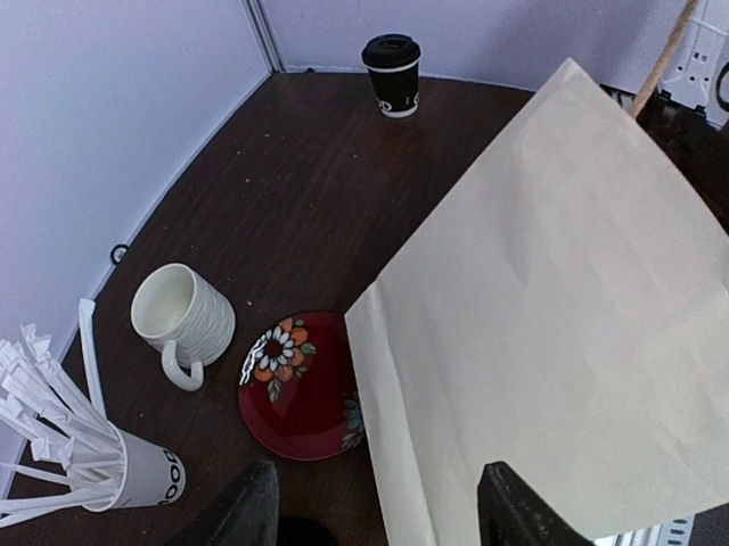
The camera's distance to the point at x=308, y=158 comes out to 22.2 in.
The depth of the point at x=64, y=394 is 8.7 in.
Measured point to point, the point at x=64, y=394 and the point at x=308, y=158 are 18.2 in apart.
distance from the point at x=385, y=205 to the point at x=130, y=248 is roughly 16.6 in
Of the point at x=130, y=248 and the point at x=246, y=509, the one sitting further away is the point at x=130, y=248.
The point at x=326, y=160 lies at roughly 21.8 in from the camera.
The point at x=391, y=157 has a depth from the camera of 21.0 in.
